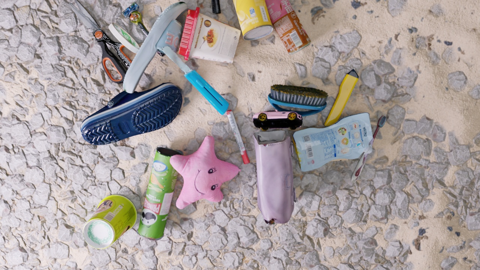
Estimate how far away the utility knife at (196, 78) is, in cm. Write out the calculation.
Edges: (164, 46), (226, 111)
True size parallel to the image plane ≈ 20.9 cm
Size in the image = sqrt((226 - 164)^2 + (111 - 46)^2) = 90 px
Focal length ≈ 340 px
Distance from the camera = focal length * true size / size in the image = 340 * 20.9 / 90 = 79.0 cm
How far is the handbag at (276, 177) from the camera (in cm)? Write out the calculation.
Edges: (272, 131), (277, 223)
True size parallel to the image plane ≈ 22.3 cm
Size in the image = sqrt((277 - 272)^2 + (223 - 131)^2) = 92 px
Distance from the camera = focal length * true size / size in the image = 340 * 22.3 / 92 = 82.4 cm
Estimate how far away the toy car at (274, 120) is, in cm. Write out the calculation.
Edges: (252, 121), (302, 119)
True size parallel to the image plane ≈ 12.2 cm
Size in the image = sqrt((302 - 252)^2 + (121 - 119)^2) = 50 px
Distance from the camera = focal length * true size / size in the image = 340 * 12.2 / 50 = 83.0 cm
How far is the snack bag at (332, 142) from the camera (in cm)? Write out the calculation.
Edges: (295, 151), (372, 131)
True size parallel to the image plane ≈ 19.3 cm
Size in the image = sqrt((372 - 295)^2 + (151 - 131)^2) = 80 px
Distance from the camera = focal length * true size / size in the image = 340 * 19.3 / 80 = 82.0 cm
